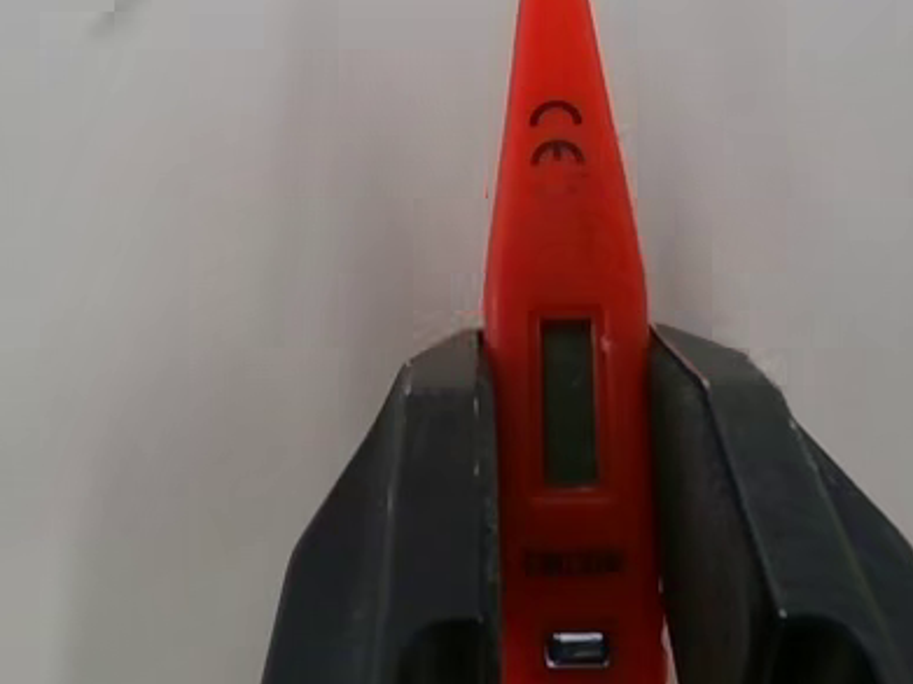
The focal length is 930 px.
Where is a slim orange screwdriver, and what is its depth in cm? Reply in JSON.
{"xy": [559, 218], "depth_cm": 8.8}
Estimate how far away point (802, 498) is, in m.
0.07
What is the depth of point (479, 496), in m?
0.07
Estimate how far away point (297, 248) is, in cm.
11.4
